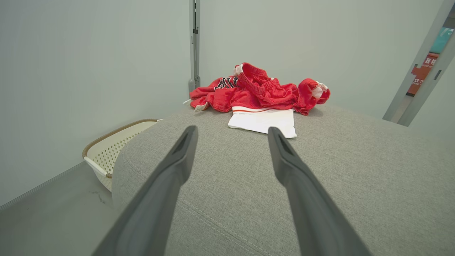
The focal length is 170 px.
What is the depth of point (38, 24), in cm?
39.7
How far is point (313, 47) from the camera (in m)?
0.729
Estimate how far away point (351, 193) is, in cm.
23.8
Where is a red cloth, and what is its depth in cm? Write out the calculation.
Location: (247, 92)
Edges: (208, 86), (329, 90)
Size in pixels = √((329 − 208)² + (90 − 86)²) = 121 px
Real size ≈ 29.8 cm
Depth = focal length × real size / size in pixels = 170 × 29.8 / 121 = 41.9 cm
